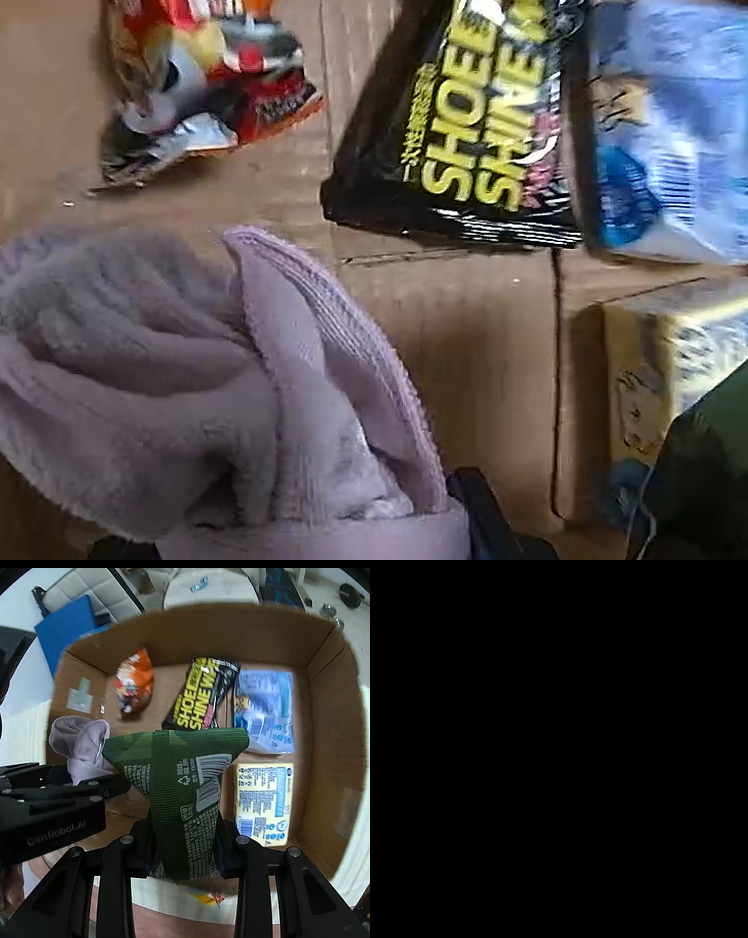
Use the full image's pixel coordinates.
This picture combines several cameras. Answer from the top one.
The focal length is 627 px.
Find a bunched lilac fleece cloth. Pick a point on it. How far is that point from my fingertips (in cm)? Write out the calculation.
Where the fingertips would meet: pixel (319, 486), depth ≈ 13.1 cm
Bunched lilac fleece cloth: pixel (202, 408), depth ≈ 7.5 cm
Ahead = object depth - fingertip depth = 7.5 - 13.1 = -5.6 cm
Right of the fingertips ≈ -1.4 cm
Down from the fingertips ≈ -2.4 cm
Straight-line distance = √(ahead² + right² + down²) = √((-5.6)² + (-1.4)² + (-2.4)²) = 6.3 cm
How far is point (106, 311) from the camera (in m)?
0.078
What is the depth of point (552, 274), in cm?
21.7
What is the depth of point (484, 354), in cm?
21.7
